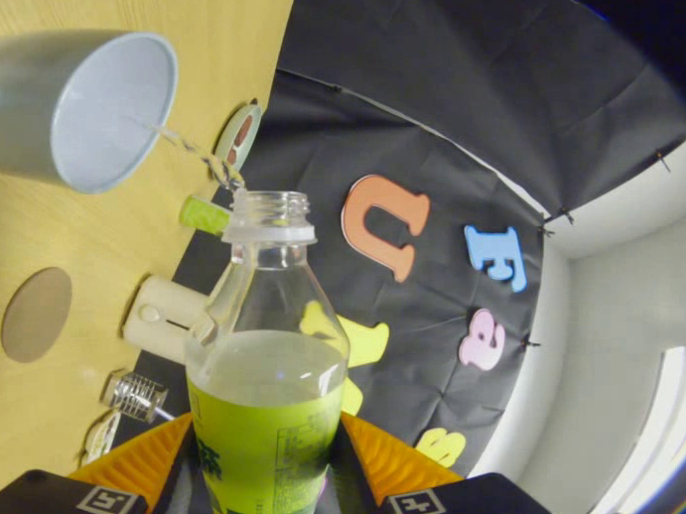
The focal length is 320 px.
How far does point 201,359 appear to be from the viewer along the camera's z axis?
92 millimetres

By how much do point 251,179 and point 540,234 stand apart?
1.326 meters

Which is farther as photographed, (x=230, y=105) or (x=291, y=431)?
(x=230, y=105)

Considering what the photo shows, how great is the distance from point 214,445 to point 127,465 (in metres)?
0.035

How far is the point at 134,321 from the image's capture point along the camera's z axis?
41.6cm

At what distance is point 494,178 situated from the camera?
1231 millimetres

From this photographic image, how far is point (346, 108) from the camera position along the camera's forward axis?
38.82 inches

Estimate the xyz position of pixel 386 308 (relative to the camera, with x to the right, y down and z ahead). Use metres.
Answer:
(0.134, 0.171, 0.945)

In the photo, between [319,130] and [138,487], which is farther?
[319,130]

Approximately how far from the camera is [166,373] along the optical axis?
0.650 meters

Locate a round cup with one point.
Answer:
(63,108)

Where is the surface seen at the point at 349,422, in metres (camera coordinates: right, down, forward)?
(0.007, 0.080, 0.120)

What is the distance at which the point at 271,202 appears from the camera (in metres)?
0.100

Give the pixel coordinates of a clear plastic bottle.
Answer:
(266,391)

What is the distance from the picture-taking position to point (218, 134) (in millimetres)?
598

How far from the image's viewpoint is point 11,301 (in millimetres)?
156

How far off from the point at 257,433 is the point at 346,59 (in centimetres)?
111.6

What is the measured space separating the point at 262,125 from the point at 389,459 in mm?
983

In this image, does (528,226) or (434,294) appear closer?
(434,294)
